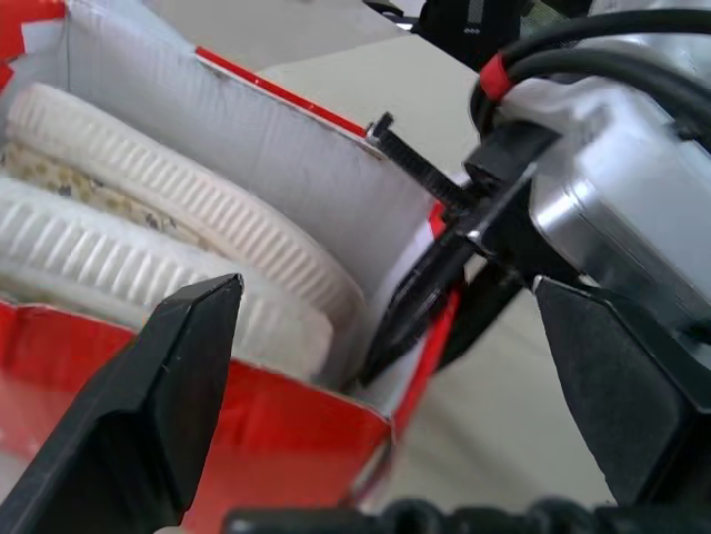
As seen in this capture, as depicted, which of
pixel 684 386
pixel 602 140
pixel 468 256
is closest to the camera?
pixel 684 386

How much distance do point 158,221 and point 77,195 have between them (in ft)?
0.10

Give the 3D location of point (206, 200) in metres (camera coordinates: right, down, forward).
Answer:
(-0.060, -0.027, 0.178)

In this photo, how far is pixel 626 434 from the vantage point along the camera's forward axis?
7.1cm

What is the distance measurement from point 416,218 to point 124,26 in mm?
157

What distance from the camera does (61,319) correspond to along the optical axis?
9.3 centimetres

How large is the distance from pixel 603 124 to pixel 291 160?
13.7cm

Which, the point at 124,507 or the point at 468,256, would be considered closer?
the point at 124,507

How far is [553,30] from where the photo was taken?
0.12 m

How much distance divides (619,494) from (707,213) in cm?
5.6

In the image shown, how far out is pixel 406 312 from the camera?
143 millimetres

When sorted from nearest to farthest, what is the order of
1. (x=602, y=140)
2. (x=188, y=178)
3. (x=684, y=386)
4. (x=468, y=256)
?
1. (x=684, y=386)
2. (x=602, y=140)
3. (x=468, y=256)
4. (x=188, y=178)

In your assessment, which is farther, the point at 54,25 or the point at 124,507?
the point at 54,25

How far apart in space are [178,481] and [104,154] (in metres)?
0.15

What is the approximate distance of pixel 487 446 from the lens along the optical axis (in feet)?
0.67

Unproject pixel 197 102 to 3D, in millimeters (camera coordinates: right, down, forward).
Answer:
(-73, -77, 203)

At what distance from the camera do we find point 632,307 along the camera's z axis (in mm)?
78

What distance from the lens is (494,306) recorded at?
0.13 m

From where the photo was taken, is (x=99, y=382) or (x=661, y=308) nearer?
(x=99, y=382)

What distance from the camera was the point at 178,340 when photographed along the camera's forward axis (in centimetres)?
6.9

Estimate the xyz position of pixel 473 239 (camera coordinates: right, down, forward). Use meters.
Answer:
(0.032, -0.007, 0.119)

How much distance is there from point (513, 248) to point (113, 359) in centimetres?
9.7

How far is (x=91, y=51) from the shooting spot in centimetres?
19.5
